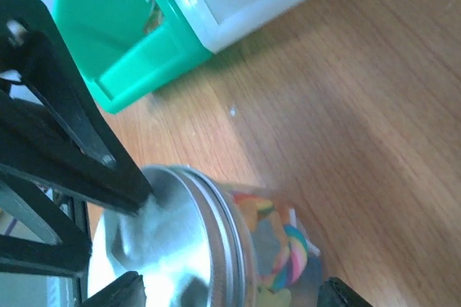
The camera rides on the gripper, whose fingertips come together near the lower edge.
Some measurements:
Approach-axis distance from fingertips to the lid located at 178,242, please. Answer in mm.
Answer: 11 millimetres
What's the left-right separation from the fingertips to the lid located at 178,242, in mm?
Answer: 18 millimetres left
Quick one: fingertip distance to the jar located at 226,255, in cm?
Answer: 1.2 centimetres
